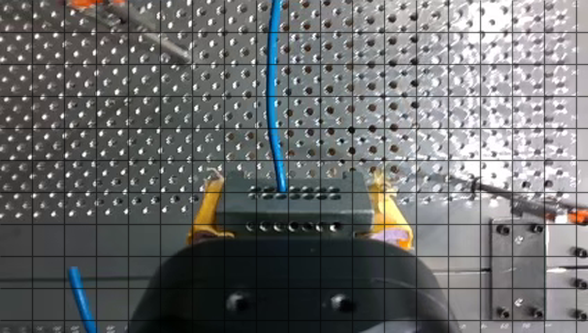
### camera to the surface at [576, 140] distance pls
The surface at [576, 140] lies at roughly 38.3 centimeters from the camera.

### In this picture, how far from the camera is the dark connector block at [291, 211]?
The depth at the dark connector block at [291, 211] is 11.1 centimeters.

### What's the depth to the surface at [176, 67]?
The z-distance from the camera to the surface at [176, 67] is 41.1 centimeters.

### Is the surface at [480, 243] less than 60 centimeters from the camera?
yep

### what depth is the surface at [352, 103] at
In camera coordinates, the surface at [352, 103] has a depth of 39.8 centimeters.

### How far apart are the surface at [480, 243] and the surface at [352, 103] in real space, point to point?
Taking depth into account, the surface at [480, 243] and the surface at [352, 103] are 18.1 centimeters apart.

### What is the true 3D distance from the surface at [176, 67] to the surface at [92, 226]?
Measured point to point, the surface at [176, 67] and the surface at [92, 226] are 18.7 centimeters apart.

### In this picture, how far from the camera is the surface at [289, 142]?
The photo places the surface at [289, 142] at a depth of 40.6 centimeters.

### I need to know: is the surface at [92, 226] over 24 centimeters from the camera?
yep

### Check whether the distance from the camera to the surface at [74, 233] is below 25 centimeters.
nope

